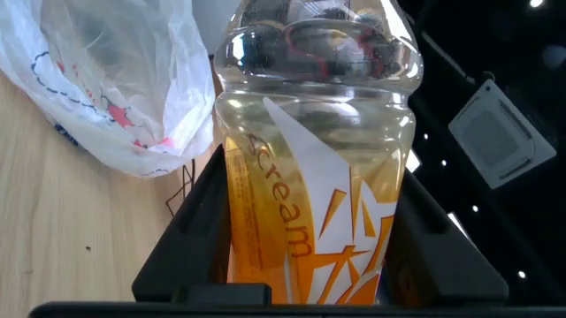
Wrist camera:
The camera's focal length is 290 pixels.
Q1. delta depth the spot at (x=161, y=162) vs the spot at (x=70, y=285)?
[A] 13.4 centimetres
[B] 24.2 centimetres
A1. A

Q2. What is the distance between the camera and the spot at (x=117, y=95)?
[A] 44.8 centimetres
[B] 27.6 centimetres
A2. A

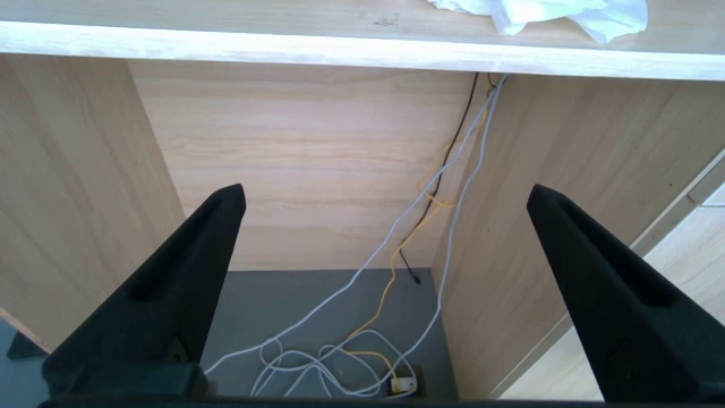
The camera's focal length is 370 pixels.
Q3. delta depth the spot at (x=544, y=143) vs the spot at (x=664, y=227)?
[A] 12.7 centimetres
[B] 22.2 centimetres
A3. B

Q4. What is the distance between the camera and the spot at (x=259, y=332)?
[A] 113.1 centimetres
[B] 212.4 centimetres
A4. A

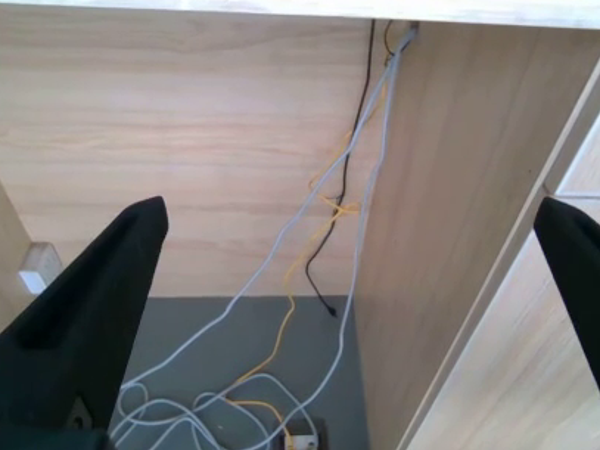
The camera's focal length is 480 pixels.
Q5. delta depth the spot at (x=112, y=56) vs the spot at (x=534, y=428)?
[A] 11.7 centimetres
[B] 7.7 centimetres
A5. A

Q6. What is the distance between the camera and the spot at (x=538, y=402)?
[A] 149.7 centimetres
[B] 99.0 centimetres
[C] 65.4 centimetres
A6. C

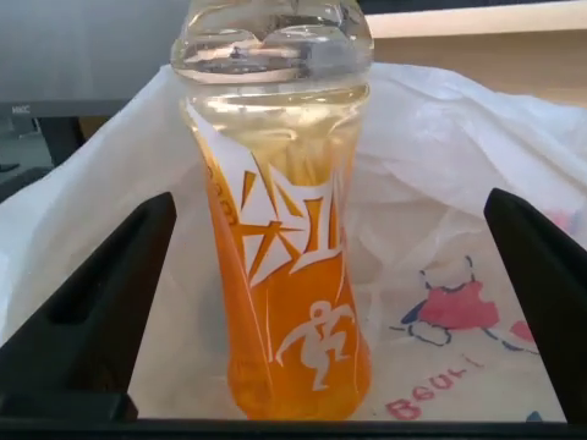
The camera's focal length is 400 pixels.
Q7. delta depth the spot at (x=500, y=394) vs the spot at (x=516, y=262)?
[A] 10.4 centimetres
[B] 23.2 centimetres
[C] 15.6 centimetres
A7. A

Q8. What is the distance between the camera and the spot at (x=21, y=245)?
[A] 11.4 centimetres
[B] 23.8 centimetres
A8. A

